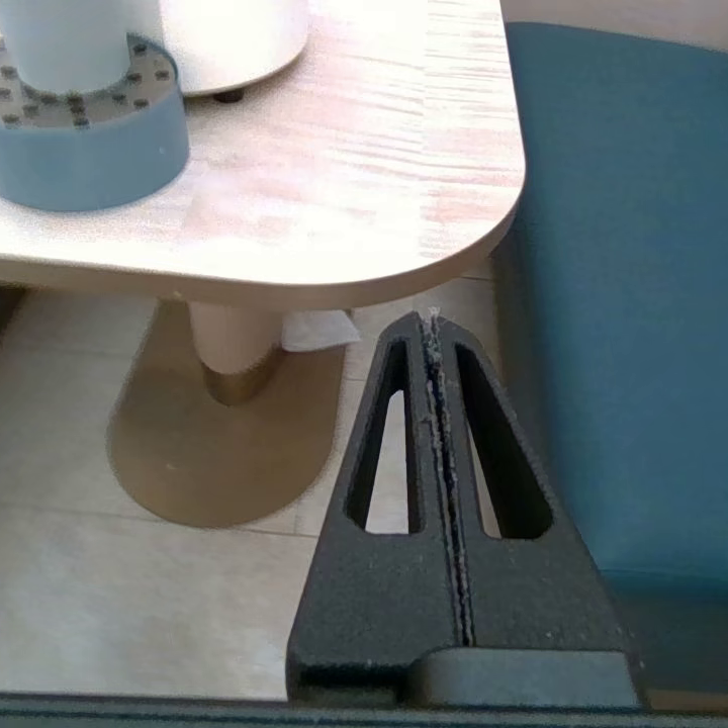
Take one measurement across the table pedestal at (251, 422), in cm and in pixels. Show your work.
Real span ≈ 38.7 cm
Edge pixels: (118, 403), (332, 434)
Span in the image = sqrt((332 - 118)^2 + (434 - 403)^2) = 216 px
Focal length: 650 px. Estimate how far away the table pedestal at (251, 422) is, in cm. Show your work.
Depth = focal length * real span / span in the image = 650 * 38.7 / 216 = 116.5 cm
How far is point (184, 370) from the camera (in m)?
1.220
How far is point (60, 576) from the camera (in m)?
0.956
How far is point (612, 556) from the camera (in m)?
0.587
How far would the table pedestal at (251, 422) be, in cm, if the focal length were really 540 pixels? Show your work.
Depth = focal length * real span / span in the image = 540 * 38.7 / 216 = 96.8 cm
